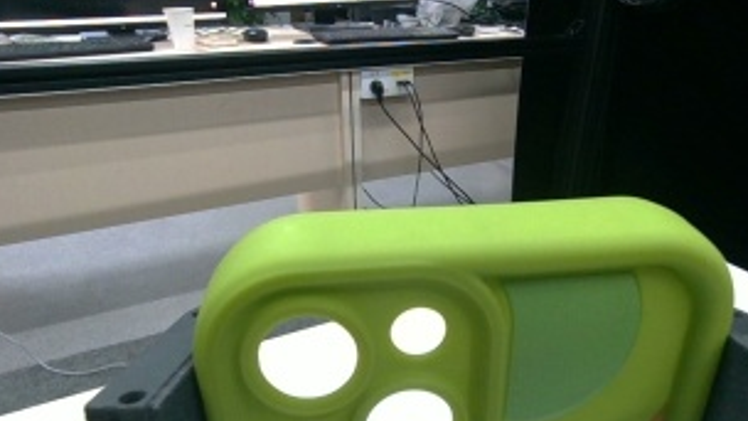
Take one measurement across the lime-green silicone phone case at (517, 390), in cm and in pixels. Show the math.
Actual size ≈ 7.5 cm
Edge pixels: (202, 390), (707, 390)
Size in the image = 707 − 202 = 505 px
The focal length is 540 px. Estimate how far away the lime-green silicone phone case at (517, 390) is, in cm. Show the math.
Depth = focal length × actual size / size in the image = 540 × 7.5 / 505 = 8.0 cm
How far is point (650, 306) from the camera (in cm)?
7.7
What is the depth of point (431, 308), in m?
0.073
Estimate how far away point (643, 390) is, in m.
0.083
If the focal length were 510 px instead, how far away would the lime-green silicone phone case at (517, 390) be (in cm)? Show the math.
Depth = focal length × actual size / size in the image = 510 × 7.5 / 505 = 7.6 cm
